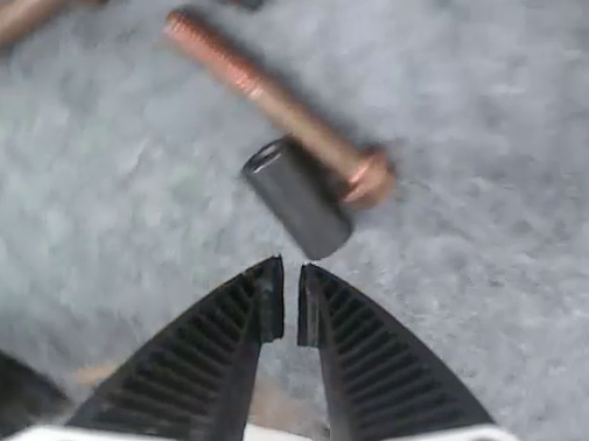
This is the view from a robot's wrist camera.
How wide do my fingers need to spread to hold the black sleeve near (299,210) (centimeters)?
1.6 cm
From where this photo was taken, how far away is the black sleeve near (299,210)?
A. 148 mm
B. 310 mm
A.
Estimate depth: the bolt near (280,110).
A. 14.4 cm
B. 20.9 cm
A.
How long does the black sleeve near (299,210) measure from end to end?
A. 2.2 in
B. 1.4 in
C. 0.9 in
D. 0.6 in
B.
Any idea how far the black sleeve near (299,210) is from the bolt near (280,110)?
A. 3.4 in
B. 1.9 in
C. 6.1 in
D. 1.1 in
D.
